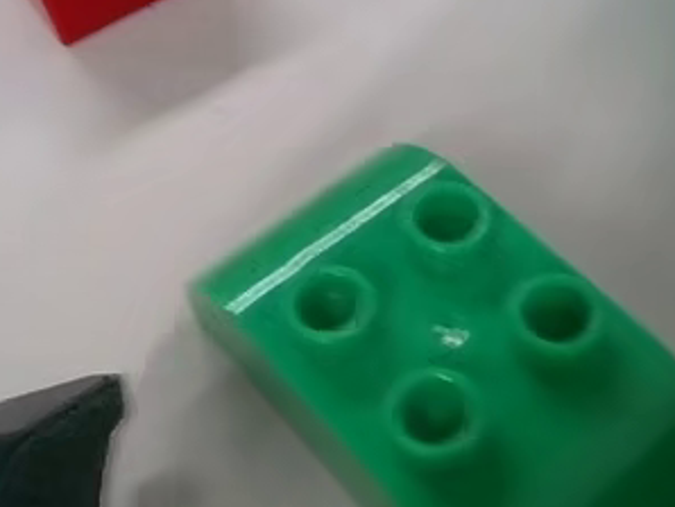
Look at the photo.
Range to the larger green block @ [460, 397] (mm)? 88
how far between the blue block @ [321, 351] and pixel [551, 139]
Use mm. no blue block in view
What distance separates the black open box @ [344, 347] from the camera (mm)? not in frame
